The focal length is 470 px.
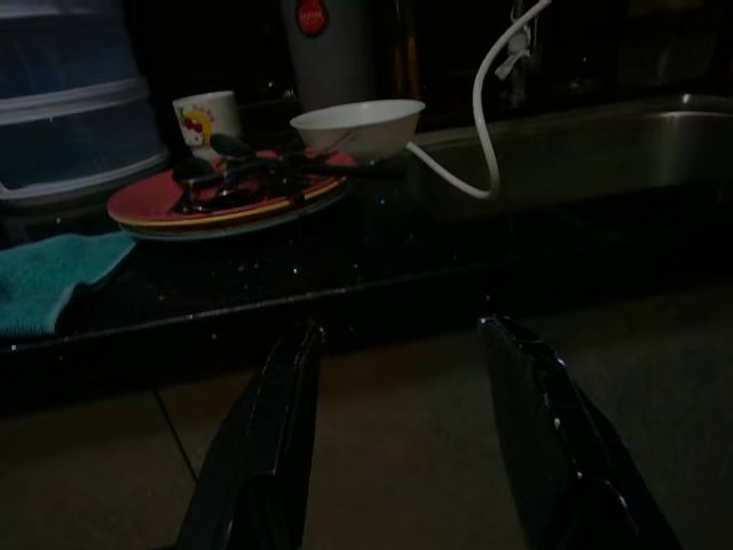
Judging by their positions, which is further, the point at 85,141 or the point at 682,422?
the point at 85,141

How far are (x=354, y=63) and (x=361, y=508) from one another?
54.6cm

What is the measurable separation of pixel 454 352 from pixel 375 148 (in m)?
0.259

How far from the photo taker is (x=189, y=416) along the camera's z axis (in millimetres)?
339

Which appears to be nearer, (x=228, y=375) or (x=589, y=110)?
(x=228, y=375)

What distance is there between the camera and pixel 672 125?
740 millimetres

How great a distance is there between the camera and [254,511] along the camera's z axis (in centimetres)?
6.4

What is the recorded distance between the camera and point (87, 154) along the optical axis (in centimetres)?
57.7

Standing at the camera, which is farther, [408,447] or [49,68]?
[49,68]

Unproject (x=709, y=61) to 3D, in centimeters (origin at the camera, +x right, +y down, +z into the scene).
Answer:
(56.2, -35.1, 78.0)

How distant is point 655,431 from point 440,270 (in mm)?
308

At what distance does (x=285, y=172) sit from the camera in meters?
0.420

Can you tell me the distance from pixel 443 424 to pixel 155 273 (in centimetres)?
25.4

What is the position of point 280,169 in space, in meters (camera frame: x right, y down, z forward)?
(-0.083, -0.096, 0.432)

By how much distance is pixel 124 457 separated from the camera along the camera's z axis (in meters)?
0.349

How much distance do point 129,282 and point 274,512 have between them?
30.1 centimetres

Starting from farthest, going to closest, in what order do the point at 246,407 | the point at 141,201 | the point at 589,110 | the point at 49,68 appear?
the point at 589,110 → the point at 49,68 → the point at 141,201 → the point at 246,407

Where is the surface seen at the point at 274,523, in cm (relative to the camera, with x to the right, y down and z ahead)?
(-1.4, 3.6, 6.7)

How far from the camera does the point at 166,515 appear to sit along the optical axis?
15.20 inches

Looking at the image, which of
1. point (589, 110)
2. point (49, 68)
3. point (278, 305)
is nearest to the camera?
point (278, 305)

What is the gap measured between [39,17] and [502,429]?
0.648 meters

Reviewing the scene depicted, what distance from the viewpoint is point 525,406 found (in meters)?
0.084

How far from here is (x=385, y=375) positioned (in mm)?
354
